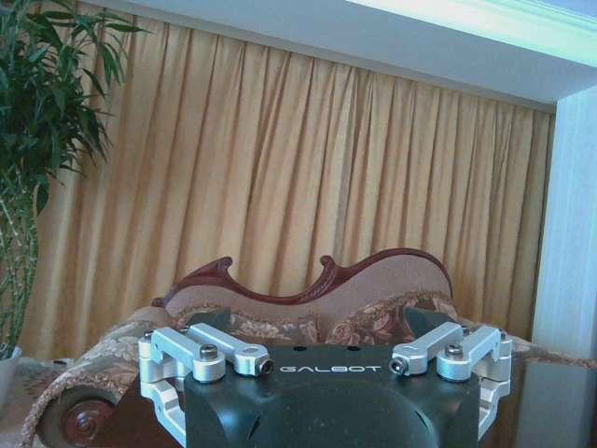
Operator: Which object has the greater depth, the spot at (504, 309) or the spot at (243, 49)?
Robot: the spot at (504, 309)
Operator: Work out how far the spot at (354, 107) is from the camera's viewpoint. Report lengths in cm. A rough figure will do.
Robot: ~269 cm
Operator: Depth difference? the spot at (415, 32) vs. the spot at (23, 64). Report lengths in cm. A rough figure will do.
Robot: ~47 cm
